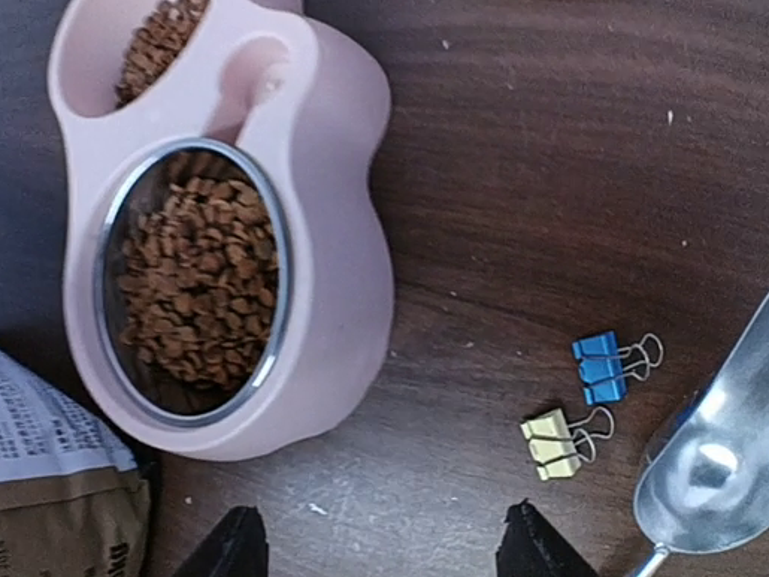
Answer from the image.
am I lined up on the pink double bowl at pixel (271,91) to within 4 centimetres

No

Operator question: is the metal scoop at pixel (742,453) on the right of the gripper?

Yes

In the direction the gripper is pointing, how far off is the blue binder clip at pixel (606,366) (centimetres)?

8.1 centimetres

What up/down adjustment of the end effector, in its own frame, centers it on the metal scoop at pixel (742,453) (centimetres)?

Down: 2.0 centimetres

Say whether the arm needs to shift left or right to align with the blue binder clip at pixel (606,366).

Right

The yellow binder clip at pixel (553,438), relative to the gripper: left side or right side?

Right

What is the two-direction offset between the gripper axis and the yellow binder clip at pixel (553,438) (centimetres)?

Right: 6.7 centimetres / down: 4.8 centimetres

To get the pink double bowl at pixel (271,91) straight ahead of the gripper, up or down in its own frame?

Up

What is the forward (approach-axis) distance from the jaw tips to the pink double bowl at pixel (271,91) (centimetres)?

13.7 centimetres

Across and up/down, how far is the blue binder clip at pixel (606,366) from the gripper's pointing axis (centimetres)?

Right: 8.6 centimetres / down: 2.0 centimetres

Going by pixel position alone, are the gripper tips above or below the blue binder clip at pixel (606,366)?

Below

